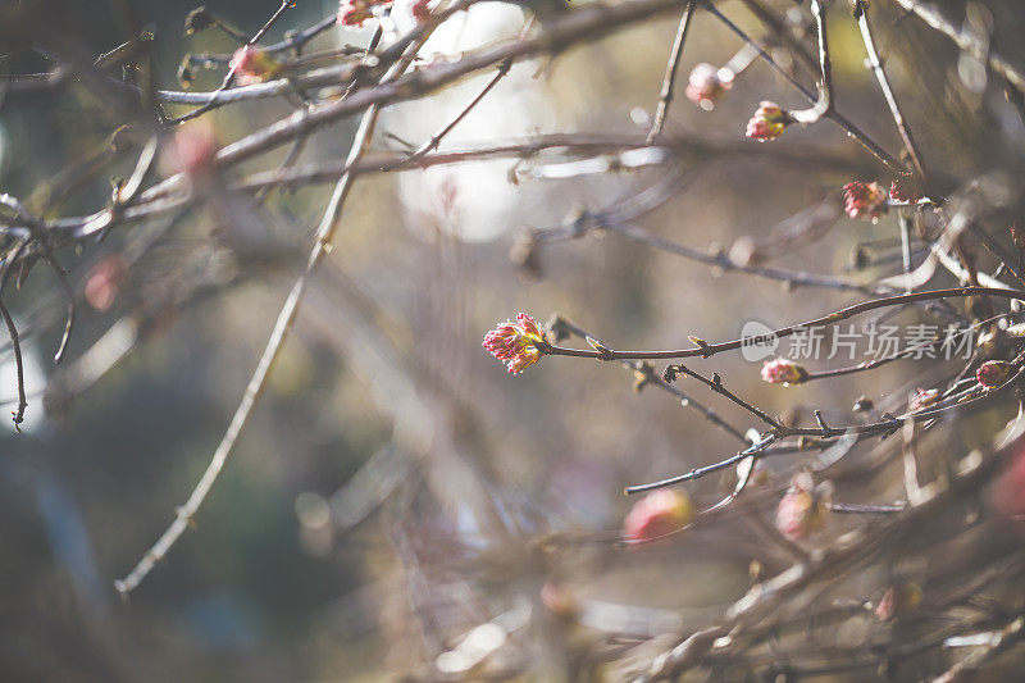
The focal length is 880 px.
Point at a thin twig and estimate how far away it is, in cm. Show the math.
Location: (268, 350)
Edges: (130, 592), (422, 39)
Span in the image = √((422 - 130)² + (592 - 39)²) = 625 px
Real span ≈ 18.5 cm
Depth = focal length · real span / span in the image = 880 · 18.5 / 625 = 26.0 cm
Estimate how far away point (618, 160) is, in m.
0.300
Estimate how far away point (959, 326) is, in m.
0.255
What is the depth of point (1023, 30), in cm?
26.1
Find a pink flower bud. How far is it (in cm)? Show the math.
Location: (657, 515)
Edges: (623, 531), (689, 501)
Span in the image = √((689 - 623)² + (531 - 501)²) = 72 px
Real span ≈ 2.3 cm
Depth = focal length · real span / span in the image = 880 · 2.3 / 72 = 28.1 cm
